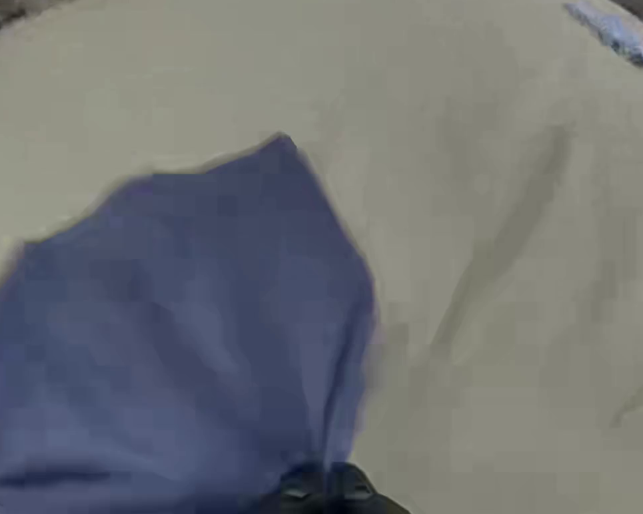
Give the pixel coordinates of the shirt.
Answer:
(133, 341)

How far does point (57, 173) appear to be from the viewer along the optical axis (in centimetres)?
19.3

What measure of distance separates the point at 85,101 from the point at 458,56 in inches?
11.10

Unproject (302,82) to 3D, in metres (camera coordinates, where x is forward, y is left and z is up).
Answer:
(0.228, 0.012, 0.112)

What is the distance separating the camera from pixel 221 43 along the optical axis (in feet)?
0.881

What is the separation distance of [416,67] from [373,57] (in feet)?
0.101

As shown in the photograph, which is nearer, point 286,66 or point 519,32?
point 286,66

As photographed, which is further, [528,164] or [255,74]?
[255,74]

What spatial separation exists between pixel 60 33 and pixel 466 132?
0.479 m

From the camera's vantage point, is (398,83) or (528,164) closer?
(528,164)

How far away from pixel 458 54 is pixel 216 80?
0.597 ft

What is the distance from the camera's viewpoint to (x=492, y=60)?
26.0 cm

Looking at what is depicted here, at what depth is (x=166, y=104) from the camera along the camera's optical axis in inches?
8.67

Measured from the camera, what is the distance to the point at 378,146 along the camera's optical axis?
0.192 meters

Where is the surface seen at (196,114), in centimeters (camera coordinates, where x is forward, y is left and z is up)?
(21.1, 7.4, 8.7)

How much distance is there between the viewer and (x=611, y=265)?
155 mm

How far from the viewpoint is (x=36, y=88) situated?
26.1 centimetres

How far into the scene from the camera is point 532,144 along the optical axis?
0.650 ft
